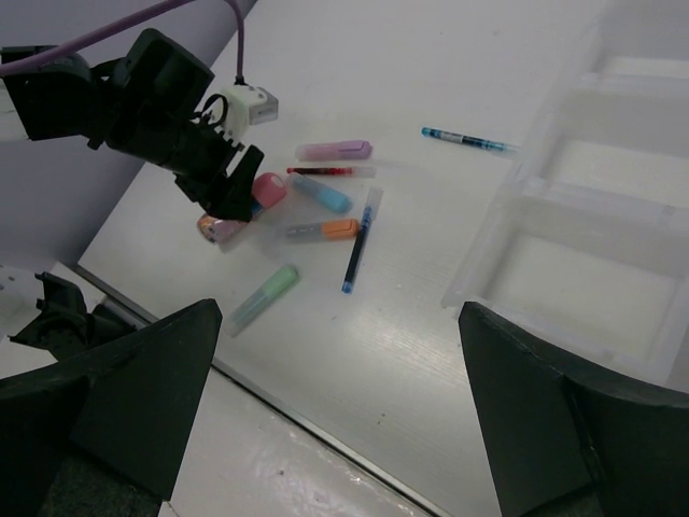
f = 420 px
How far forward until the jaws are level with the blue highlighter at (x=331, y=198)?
0.326 m along the approach axis.

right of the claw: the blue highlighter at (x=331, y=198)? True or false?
False

